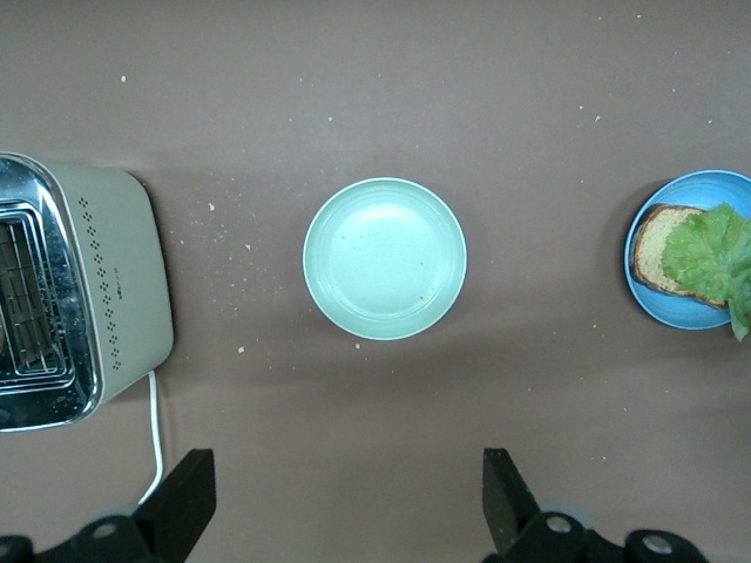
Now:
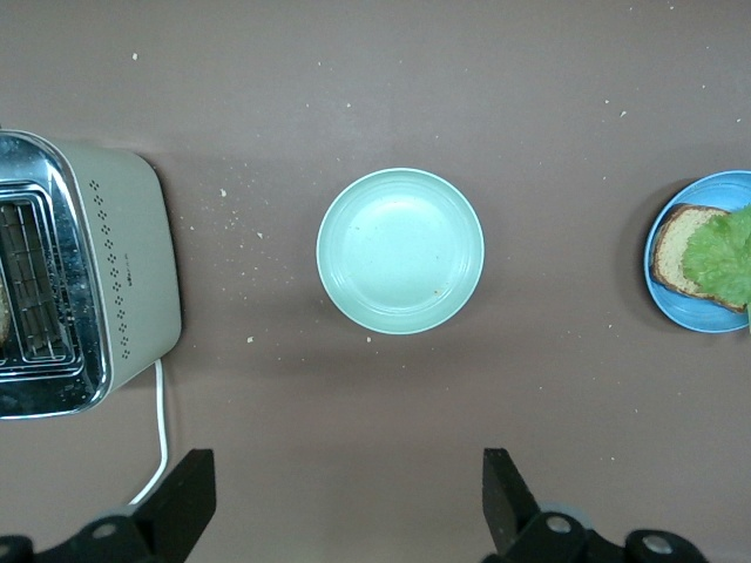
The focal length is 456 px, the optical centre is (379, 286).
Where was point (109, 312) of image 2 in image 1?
[99, 324]
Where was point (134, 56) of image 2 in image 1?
[122, 79]
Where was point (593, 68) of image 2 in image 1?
[566, 76]
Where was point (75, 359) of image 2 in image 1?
[67, 371]
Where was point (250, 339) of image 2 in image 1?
[241, 349]
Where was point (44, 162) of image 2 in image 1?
[33, 182]
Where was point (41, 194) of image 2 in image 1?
[31, 212]
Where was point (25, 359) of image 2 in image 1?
[18, 372]
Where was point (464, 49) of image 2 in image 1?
[440, 62]
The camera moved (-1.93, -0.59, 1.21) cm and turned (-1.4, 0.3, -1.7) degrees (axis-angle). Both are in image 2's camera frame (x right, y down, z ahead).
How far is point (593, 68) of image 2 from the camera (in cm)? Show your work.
Match in image 1: (566, 76)
Lens distortion: small
With the camera's turn undone = (566, 76) rotated by (1.4, -0.3, 1.7) degrees = (572, 69)
Parallax in x = 572 − 593 = -21 px
Pixels from centre = 572 − 379 = 193 px
Depth = (focal length × move right − pixels from centre × move ahead) / parallax = (456 × (-1.93) − 193 × 1.21) / (-21) = (-880.08 − 233.53) / (-21) = -1113.61 / (-21) = 53.0 cm
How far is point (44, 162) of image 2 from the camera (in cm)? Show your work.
Match in image 1: (33, 182)
Lens distortion: small
With the camera's turn undone = (33, 182) rotated by (1.4, -0.3, 1.7) degrees = (31, 159)
Parallax in x = 31 − 44 = -13 px
Pixels from centre = 31 − 379 = -348 px
Depth = (focal length × move right − pixels from centre × move ahead) / parallax = (456 × (-1.93) − (-348) × 1.21) / (-13) = (-880.08 − (-421.08)) / (-13) = -459 / (-13) = 35.3 cm
